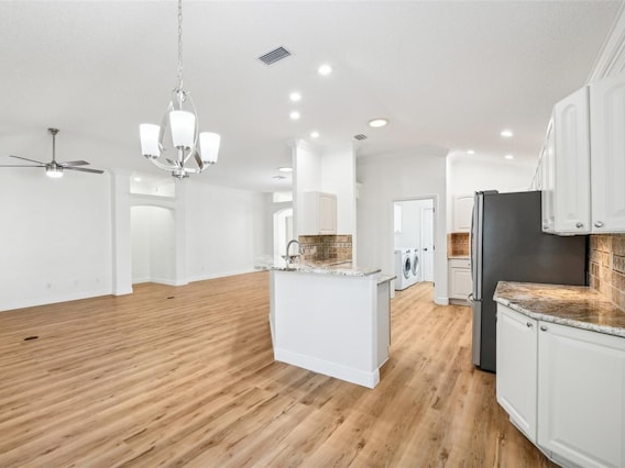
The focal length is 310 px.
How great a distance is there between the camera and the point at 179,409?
2397mm

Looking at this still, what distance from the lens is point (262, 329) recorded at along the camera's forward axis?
4444 millimetres

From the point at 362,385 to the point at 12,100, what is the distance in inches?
178

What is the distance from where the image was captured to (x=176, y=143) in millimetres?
1943

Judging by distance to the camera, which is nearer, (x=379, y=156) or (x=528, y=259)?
(x=528, y=259)

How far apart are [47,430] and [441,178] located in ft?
20.0

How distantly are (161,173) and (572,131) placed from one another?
7.65m

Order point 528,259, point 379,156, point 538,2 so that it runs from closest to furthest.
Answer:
point 538,2
point 528,259
point 379,156

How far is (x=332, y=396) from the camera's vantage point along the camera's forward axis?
2638 millimetres

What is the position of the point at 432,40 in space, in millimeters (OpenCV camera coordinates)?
(854, -1386, 2239)

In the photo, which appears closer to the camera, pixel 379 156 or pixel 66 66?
pixel 66 66

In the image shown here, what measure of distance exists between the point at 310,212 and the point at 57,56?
3425mm

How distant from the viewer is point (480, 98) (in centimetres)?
318

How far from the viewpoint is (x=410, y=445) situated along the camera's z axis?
6.71 ft

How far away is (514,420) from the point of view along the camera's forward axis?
2.13 m

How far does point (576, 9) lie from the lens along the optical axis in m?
1.92

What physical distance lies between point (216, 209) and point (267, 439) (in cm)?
819

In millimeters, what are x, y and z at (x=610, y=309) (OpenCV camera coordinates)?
(1853, 471, 2019)

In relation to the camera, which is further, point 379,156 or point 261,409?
point 379,156

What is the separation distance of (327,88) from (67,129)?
3.67 metres

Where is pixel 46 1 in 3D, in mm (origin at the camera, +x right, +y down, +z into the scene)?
(-1629, -1425, 1798)

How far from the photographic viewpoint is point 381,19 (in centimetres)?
203

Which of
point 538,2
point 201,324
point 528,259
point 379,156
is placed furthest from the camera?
point 379,156
